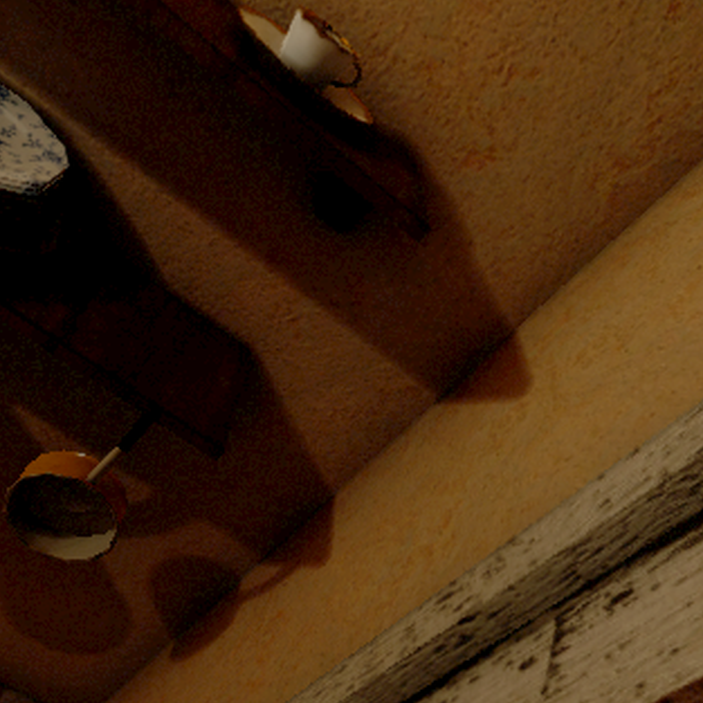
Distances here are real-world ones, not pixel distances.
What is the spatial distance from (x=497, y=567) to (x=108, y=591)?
102 cm

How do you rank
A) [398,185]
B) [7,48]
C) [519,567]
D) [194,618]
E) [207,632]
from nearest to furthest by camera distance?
[519,567], [398,185], [7,48], [207,632], [194,618]

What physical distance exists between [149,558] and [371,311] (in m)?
0.71

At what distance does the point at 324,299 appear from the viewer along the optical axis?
1142mm

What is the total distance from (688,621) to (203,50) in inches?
26.4

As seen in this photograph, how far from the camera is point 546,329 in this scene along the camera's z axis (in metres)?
1.08

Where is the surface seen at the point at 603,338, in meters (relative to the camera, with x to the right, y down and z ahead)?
(0.32, -0.01, 0.96)

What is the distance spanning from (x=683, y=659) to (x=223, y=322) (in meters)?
0.80

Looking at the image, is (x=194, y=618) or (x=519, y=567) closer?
(x=519, y=567)

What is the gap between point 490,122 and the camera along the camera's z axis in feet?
3.34

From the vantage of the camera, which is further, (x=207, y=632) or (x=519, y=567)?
(x=207, y=632)

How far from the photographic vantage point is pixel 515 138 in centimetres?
103

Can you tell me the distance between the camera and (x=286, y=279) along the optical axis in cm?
113

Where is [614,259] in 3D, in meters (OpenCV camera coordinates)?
(0.36, -0.12, 1.06)

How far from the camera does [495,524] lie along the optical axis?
0.89 metres

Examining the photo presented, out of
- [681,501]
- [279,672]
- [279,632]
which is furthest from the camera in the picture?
[279,632]

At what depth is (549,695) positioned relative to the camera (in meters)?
0.66

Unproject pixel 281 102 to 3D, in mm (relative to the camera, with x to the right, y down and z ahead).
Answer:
(-75, -249, 746)

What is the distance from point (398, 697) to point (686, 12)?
0.89 metres

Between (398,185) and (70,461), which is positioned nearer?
(398,185)

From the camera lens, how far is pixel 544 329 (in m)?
1.09

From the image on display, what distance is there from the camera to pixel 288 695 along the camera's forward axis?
3.32 ft

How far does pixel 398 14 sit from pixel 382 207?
1.07 ft
